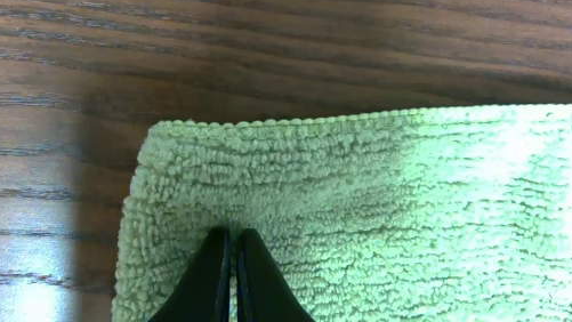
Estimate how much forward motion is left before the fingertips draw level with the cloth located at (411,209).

0.008 meters

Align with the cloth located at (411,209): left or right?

right

